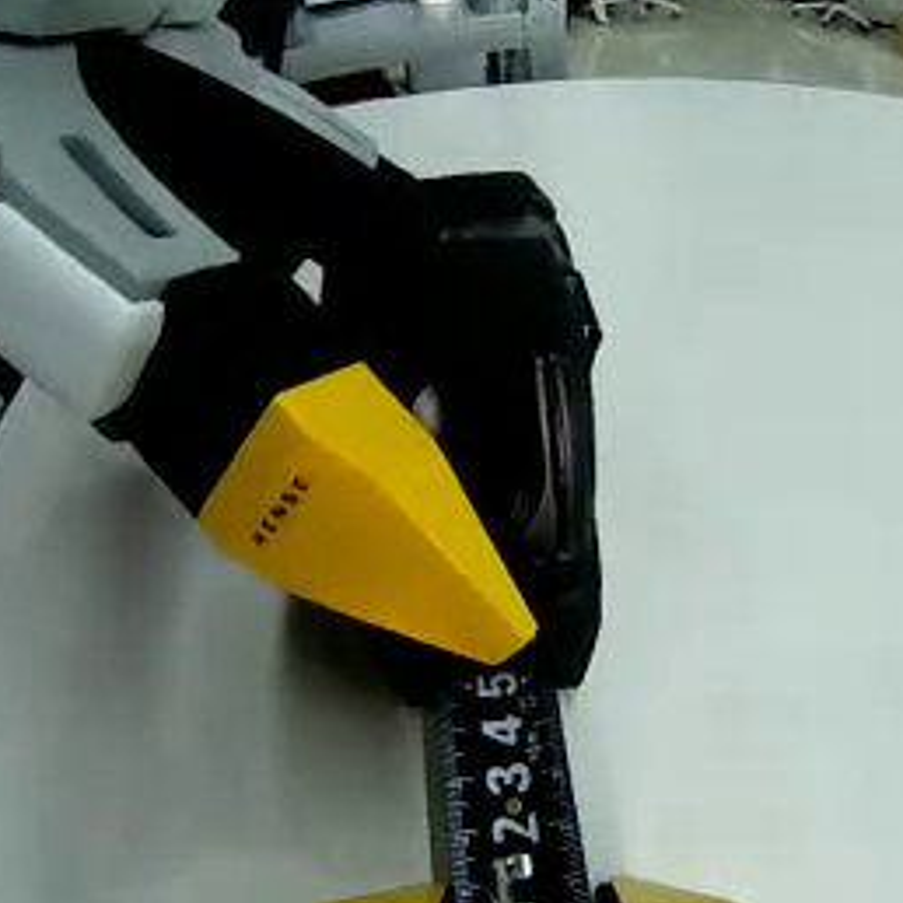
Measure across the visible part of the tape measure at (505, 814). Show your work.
Actual size ≈ 2.3 cm
Endpoints: (439, 826), (570, 803)
Size in the image = √((570 − 439)² + (826 − 803)²) = 133 px
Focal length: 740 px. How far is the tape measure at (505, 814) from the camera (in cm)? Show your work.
Depth = focal length × actual size / size in the image = 740 × 2.3 / 133 = 12.8 cm
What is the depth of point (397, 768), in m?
0.14
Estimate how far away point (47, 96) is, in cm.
8.3
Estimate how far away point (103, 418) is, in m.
0.09
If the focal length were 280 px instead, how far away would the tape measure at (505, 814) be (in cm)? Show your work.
Depth = focal length × actual size / size in the image = 280 × 2.3 / 133 = 4.8 cm
